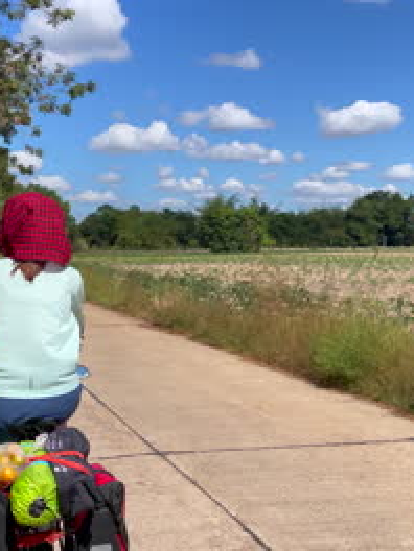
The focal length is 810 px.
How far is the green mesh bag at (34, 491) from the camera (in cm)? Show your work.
Edges: (34, 461), (34, 528)
True size ≈ 22.0 cm
Size in the image = 528 - 461 = 67 px
Depth = focal length * true size / size in the image = 810 * 22.0 / 67 = 266.0 cm
